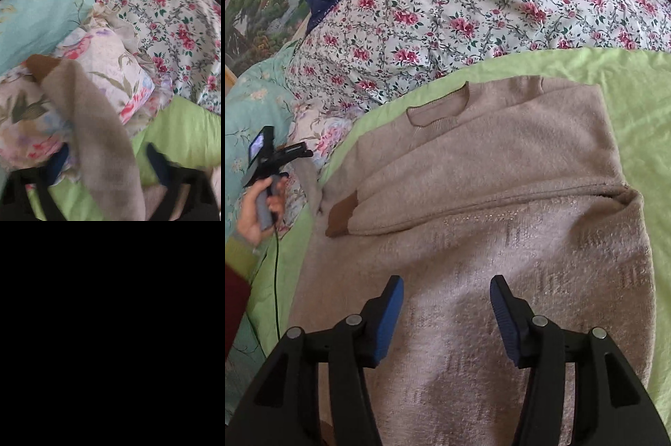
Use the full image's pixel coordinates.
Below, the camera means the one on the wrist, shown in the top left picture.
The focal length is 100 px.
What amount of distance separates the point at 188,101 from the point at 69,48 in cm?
29.3

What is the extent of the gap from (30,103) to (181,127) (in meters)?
0.278

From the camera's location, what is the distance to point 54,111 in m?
0.129

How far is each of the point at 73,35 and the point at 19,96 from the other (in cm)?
15.3

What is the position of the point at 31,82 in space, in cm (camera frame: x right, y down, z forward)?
(-12.0, -4.4, 12.5)

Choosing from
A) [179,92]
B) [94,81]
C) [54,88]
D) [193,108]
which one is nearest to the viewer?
[54,88]

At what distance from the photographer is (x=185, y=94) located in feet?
0.766

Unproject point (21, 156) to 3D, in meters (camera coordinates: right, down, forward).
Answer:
(-0.146, 0.074, 0.115)

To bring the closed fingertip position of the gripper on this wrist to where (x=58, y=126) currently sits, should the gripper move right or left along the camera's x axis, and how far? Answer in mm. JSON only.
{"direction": "left", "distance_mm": 66}

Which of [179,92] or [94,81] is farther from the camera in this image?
[179,92]

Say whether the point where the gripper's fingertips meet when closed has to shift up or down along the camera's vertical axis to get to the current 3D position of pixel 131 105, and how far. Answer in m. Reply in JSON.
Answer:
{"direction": "up", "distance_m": 0.048}

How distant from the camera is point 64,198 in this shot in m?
0.141

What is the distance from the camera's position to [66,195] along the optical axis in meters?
0.145

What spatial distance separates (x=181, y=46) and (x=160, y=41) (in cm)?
5.0

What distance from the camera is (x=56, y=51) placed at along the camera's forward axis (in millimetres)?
165

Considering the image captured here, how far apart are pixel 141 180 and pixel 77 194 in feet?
0.403

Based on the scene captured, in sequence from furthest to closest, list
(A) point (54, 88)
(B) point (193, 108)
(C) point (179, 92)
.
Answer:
(C) point (179, 92) → (B) point (193, 108) → (A) point (54, 88)

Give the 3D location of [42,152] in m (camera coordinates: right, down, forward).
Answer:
(-0.103, 0.063, 0.126)

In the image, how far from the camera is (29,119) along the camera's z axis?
0.381 ft

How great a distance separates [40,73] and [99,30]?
0.143 meters

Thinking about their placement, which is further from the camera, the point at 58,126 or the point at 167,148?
the point at 167,148

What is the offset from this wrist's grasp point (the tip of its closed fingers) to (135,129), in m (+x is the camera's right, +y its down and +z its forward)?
(0.053, -0.003, 0.073)

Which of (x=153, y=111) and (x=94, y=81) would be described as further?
(x=153, y=111)

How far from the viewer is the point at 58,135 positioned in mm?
132

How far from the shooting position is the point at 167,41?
0.172m

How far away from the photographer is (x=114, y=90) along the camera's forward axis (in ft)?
0.543

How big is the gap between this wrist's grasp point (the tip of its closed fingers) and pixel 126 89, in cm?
9.2
